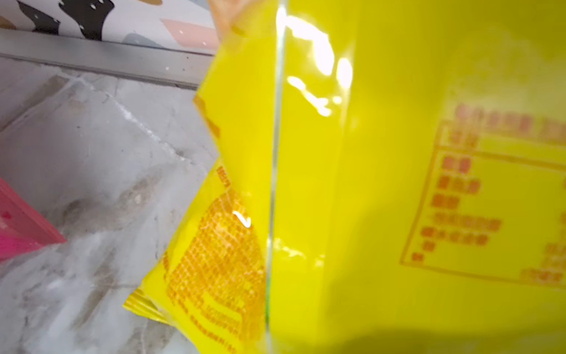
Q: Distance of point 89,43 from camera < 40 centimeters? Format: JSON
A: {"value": true}
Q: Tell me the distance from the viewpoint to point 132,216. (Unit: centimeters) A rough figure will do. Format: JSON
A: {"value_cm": 19}
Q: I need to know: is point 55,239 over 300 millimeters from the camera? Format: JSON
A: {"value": false}
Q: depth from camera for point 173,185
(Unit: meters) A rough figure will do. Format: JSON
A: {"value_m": 0.19}
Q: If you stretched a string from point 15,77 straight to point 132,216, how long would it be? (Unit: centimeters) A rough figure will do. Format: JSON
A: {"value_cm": 13}
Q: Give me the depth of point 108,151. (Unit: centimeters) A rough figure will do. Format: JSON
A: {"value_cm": 21}
